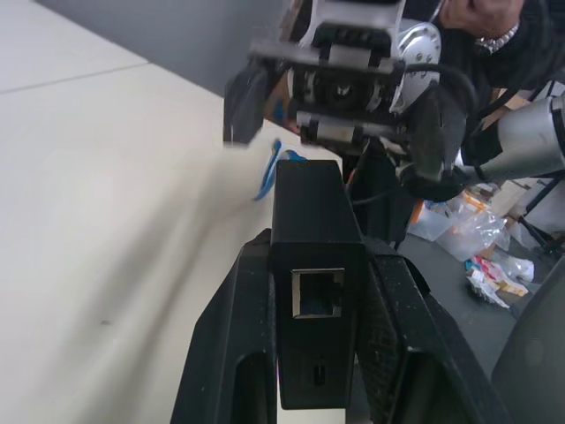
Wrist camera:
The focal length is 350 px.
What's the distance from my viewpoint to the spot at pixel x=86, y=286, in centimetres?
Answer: 21.0 centimetres
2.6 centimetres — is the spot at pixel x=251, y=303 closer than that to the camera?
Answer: no
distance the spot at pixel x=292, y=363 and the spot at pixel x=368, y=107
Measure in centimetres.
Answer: 12.5 centimetres
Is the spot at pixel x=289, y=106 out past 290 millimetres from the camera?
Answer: no
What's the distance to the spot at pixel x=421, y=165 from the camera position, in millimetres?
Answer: 132 millimetres
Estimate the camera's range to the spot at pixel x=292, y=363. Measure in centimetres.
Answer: 8.4 centimetres
